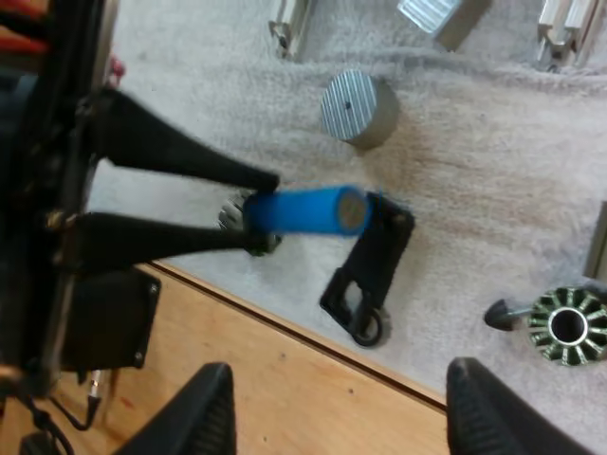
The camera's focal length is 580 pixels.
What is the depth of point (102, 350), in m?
0.55
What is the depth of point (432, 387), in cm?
37.9
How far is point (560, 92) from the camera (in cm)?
34.2
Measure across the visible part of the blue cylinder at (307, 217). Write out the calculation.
True size ≈ 1.6 cm
Endpoints: (307, 191), (307, 232)
Size in pixels = 232 - 191 = 41 px
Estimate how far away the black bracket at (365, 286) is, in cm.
40.1
